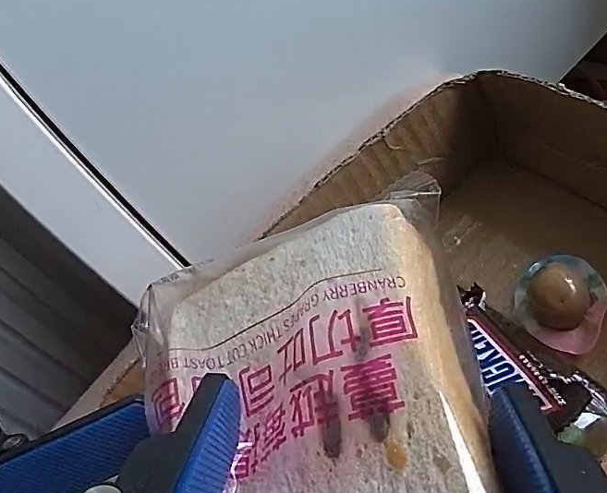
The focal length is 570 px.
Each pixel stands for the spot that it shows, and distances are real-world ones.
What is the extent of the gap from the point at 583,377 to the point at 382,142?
0.144 metres

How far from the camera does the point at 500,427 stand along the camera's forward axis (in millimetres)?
102

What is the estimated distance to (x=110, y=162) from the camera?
0.311 metres

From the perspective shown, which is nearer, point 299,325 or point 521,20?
point 299,325

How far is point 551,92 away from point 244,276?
172 millimetres

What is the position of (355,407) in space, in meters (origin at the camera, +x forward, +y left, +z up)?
(0.111, -0.010, -0.032)

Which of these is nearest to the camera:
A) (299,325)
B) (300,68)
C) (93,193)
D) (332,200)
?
(299,325)

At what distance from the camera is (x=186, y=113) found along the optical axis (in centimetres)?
32.5

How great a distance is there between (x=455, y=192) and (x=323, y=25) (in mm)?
140

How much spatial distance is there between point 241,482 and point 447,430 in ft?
0.148

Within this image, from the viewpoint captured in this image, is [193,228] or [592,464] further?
[193,228]

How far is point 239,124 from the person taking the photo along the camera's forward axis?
1.143 feet

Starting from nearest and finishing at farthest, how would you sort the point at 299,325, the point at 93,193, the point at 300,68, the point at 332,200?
the point at 299,325
the point at 332,200
the point at 93,193
the point at 300,68

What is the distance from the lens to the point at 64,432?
0.460ft

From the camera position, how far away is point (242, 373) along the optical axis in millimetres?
132

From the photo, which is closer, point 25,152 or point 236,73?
point 25,152

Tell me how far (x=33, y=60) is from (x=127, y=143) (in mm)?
75

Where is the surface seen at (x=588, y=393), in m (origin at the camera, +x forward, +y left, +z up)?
(0.193, -0.108, -0.057)

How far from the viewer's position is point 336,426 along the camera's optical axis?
0.364ft

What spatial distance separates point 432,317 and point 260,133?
10.20 inches

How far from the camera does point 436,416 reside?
10.5 cm

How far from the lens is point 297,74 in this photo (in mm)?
353

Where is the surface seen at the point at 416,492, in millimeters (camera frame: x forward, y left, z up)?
(96, -20, -45)
